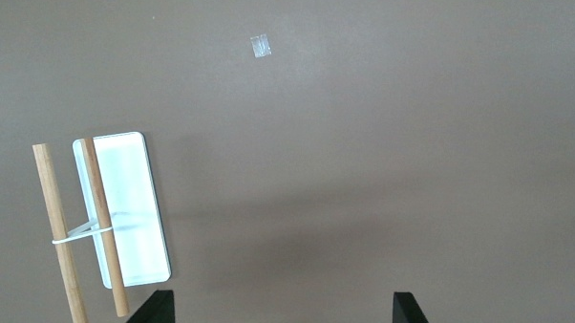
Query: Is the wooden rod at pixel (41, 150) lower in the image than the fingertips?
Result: No.
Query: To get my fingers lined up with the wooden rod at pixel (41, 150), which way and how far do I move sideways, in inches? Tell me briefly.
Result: Probably 12.0 inches to the left.
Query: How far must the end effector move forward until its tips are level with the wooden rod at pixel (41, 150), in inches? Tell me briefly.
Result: 10.7 inches in the pointing direction.
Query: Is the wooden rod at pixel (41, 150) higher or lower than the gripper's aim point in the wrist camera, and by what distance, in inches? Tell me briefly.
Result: Offset is 1.9 inches up.
